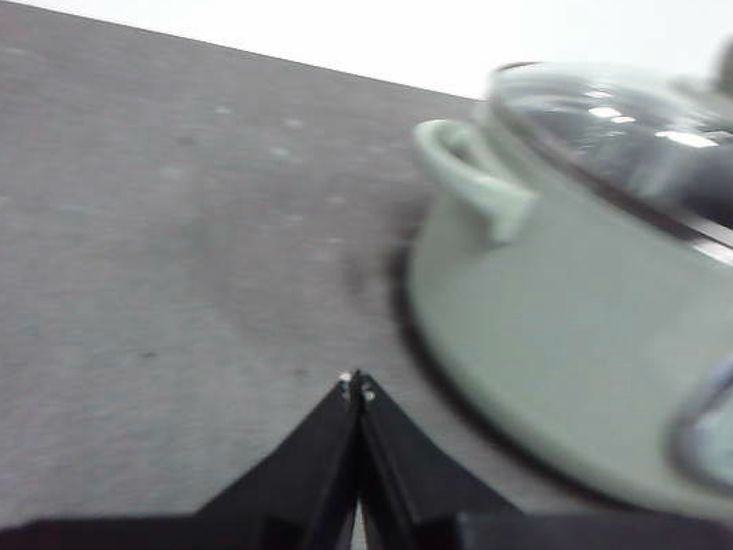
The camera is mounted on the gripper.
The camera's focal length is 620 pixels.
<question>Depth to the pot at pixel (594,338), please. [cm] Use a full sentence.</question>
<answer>The photo places the pot at pixel (594,338) at a depth of 24.9 centimetres.</answer>
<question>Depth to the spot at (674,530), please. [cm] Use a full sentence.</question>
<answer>The photo places the spot at (674,530) at a depth of 5.7 centimetres.</answer>
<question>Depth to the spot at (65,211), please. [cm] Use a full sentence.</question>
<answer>The photo places the spot at (65,211) at a depth of 36.8 centimetres.</answer>
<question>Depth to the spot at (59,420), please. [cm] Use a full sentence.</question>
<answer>The photo places the spot at (59,420) at a depth of 25.2 centimetres.</answer>
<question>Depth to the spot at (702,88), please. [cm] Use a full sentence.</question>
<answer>The photo places the spot at (702,88) at a depth of 29.3 centimetres.</answer>
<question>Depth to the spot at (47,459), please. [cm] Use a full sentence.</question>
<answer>The photo places the spot at (47,459) at a depth of 23.6 centimetres.</answer>
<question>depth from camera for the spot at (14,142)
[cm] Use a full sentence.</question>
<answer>From the viewpoint of this photo, the spot at (14,142) is 41.7 centimetres away.</answer>
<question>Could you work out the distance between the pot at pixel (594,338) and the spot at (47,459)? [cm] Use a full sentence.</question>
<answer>The straight-line distance between the pot at pixel (594,338) and the spot at (47,459) is 21.6 centimetres.</answer>
